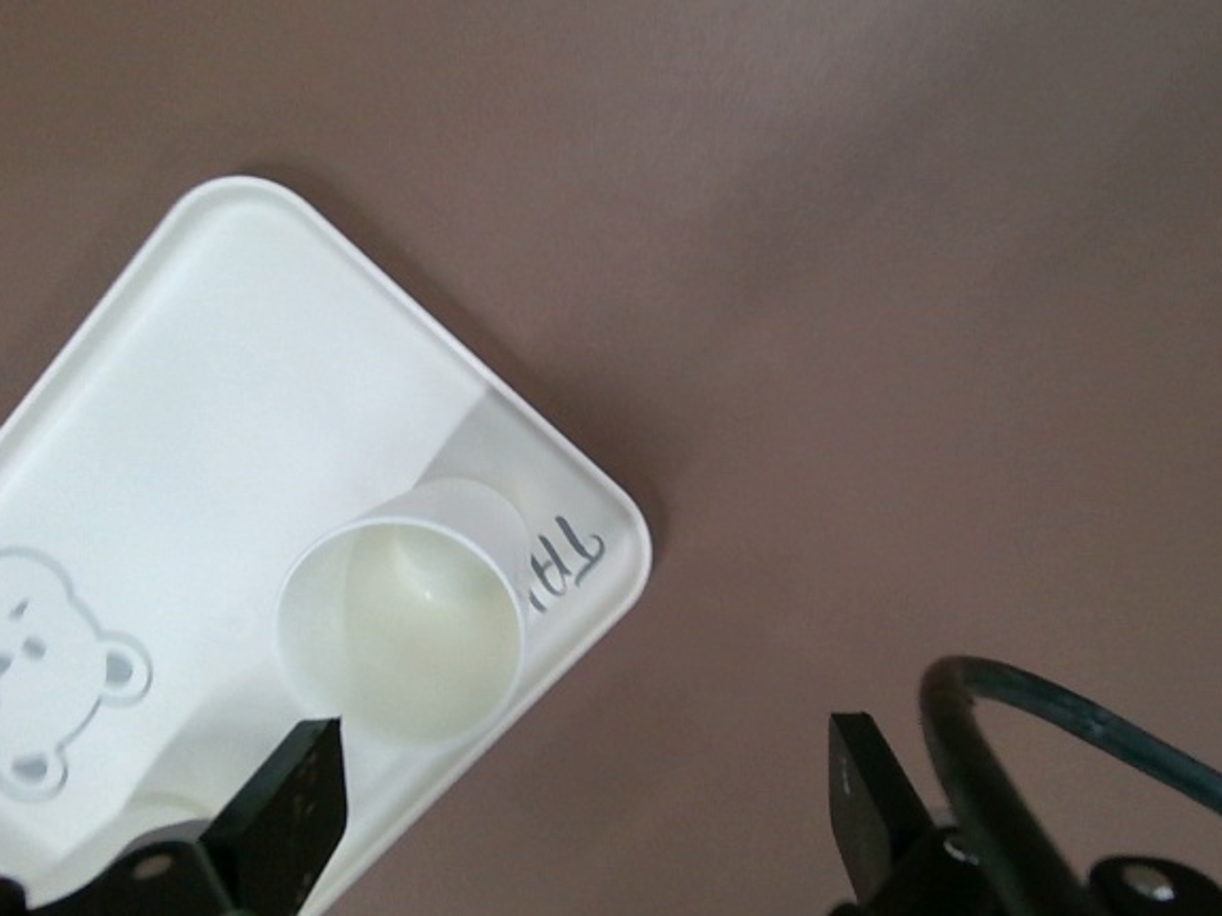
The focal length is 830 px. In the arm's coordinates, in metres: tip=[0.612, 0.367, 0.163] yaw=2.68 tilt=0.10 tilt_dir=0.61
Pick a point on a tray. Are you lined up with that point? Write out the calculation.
Tray: at (256, 387)
Going straight down, the gripper lands at: (627, 501)
Offset right in the image: about -0.142 m
Offset up in the image: about 0.045 m
Image right, in the arm's axes = (cos(yaw), sin(yaw)) = (cos(2.68), sin(2.68)) = (-0.895, 0.445)
Image up, in the arm's axes = (-sin(yaw), cos(yaw)) = (-0.445, -0.895)
Move = offset right * image right + offset up * image up = -0.142 * (-0.895, 0.445) + 0.045 * (-0.445, -0.895) = (0.107, -0.103) m
New position = tip + move = (0.612, 0.367) + (0.107, -0.103) = (0.719, 0.264) m
Distance to move = sqrt(0.107^2 + (-0.103)^2) = 0.149 m
Lined up (within 0.02 m)? 0.149 >= 0.02, so no
